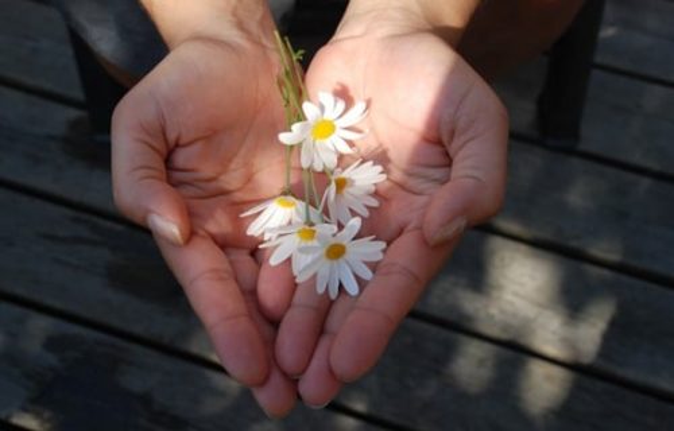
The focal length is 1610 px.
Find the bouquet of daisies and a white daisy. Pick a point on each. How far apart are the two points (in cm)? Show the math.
Bouquet of daisies: pixel (325, 212), depth ≈ 72.7 cm
White daisy: pixel (325, 131), depth ≈ 73.7 cm
Gap in the image plane ≈ 3.7 cm
Depth gap = 73.7 − 72.7 = 1.0 cm
Total distance = √(gap in the image plane² + depth gap²) = √(3.7² + 1.0²) = 3.8 cm
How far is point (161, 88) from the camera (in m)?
0.722
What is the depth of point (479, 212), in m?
0.675
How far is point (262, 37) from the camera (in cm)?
78.4
